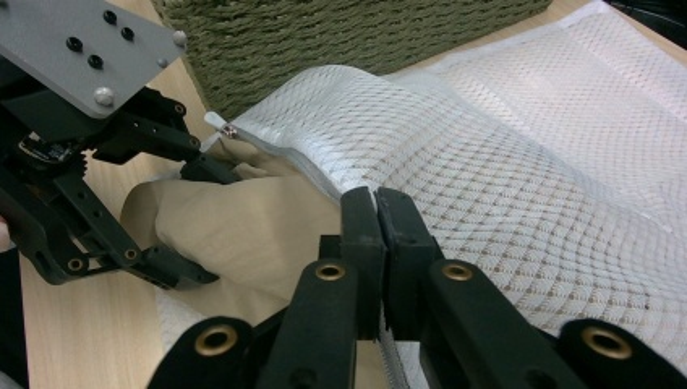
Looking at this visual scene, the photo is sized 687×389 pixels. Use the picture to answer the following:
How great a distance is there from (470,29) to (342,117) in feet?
0.729

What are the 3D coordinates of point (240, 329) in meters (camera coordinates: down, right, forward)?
(0.023, -0.018, 0.060)

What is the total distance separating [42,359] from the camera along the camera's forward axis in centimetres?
20.3

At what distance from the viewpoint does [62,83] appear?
0.110 m

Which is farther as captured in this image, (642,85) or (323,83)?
(642,85)

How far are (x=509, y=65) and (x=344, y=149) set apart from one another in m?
0.243

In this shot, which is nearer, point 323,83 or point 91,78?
point 91,78

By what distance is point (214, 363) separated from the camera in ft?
0.175

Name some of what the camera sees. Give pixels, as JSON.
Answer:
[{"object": "mesh bag", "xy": [519, 162]}]

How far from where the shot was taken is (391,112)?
20.5 cm

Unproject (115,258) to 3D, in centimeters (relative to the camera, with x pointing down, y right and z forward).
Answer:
(2.9, -10.3, 15.8)

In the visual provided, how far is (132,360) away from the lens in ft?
0.664

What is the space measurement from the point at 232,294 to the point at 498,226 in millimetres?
155

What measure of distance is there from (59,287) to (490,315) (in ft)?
0.879

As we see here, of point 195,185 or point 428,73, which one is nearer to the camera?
point 195,185

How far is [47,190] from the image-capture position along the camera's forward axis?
150 mm

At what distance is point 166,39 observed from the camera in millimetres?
146

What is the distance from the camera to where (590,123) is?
298mm
